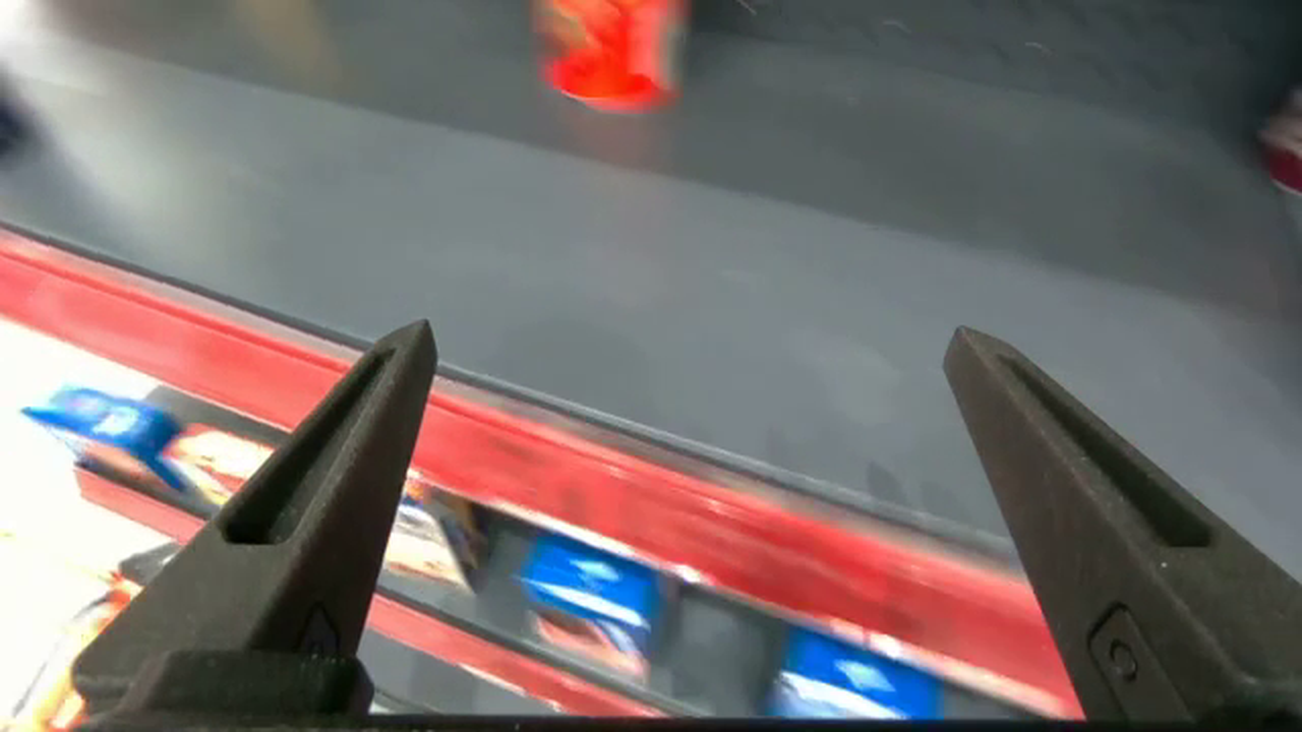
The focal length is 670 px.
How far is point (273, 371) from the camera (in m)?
0.266
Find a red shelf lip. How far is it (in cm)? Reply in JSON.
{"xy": [920, 602], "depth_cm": 22.6}
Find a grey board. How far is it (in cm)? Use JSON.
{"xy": [706, 267], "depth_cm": 29.0}
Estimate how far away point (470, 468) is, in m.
0.264
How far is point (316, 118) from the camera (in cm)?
33.5
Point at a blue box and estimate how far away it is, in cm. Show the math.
Location: (595, 590)
Opposite edges: (522, 577), (654, 625)
Size in pixels = sqrt((654 - 522)^2 + (625 - 577)^2) = 140 px
Physical size: about 9.7 cm
Depth = focal length * physical size / size in pixels = 670 * 9.7 / 140 = 46.4 cm
